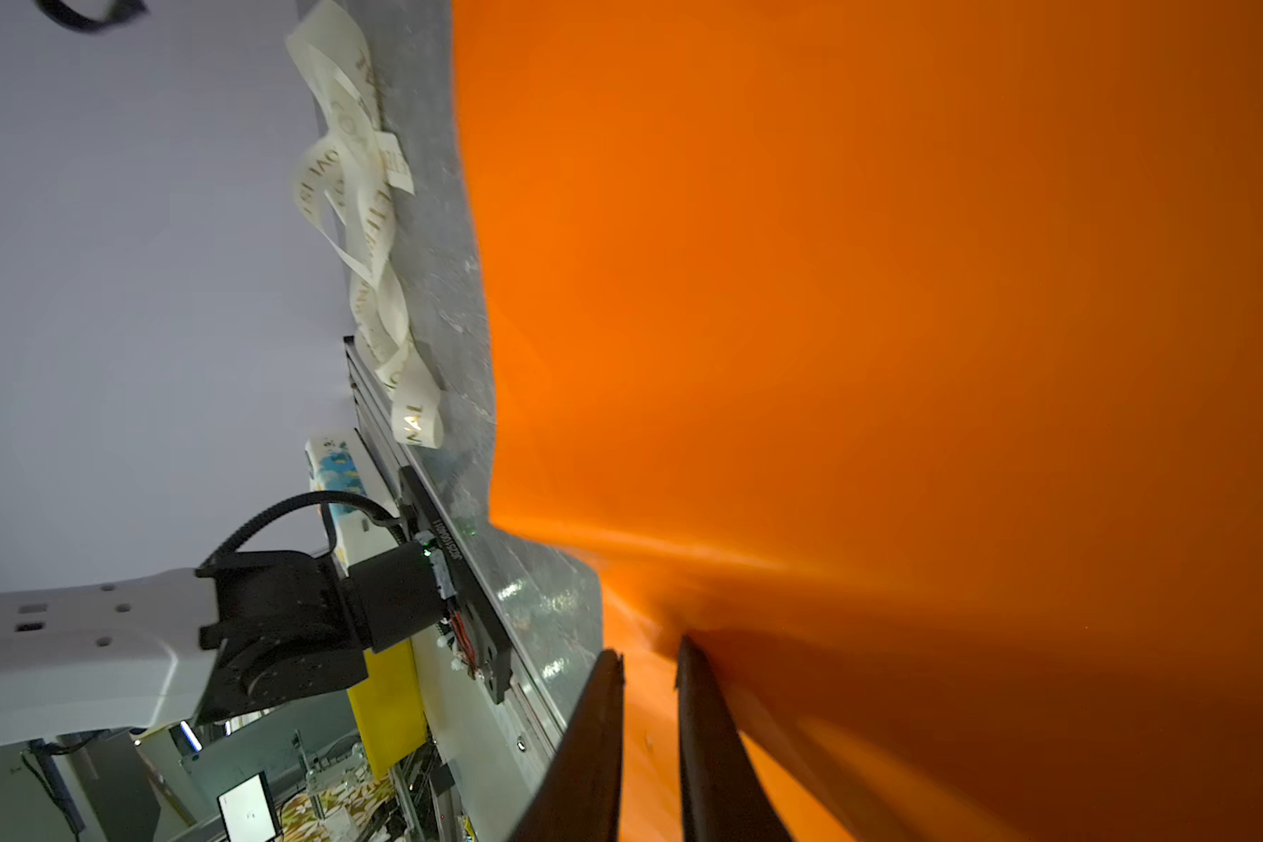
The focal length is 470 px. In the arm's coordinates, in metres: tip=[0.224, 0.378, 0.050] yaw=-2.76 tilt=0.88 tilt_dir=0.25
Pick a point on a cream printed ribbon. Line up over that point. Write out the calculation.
Cream printed ribbon: pixel (376, 240)
Spot straight below the gripper: (762, 584)
Offset right in the picture ≈ -0.277 m
Offset up in the picture ≈ 0.066 m
Picture right, in the arm's axes = (cos(yaw), sin(yaw)) = (cos(-2.76), sin(-2.76)) = (-0.928, -0.372)
Picture up, in the arm's axes = (-sin(yaw), cos(yaw)) = (0.372, -0.928)
Move = offset right × picture right + offset up × picture up = -0.277 × (-0.928, -0.372) + 0.066 × (0.372, -0.928) = (0.282, 0.042) m
Target = tip + move = (0.224, 0.378) + (0.282, 0.042) = (0.506, 0.420) m
Length of the move = √(0.282² + 0.042²) = 0.285 m
Lined up already (within 0.02 m)? 0.285 ≥ 0.02, so no
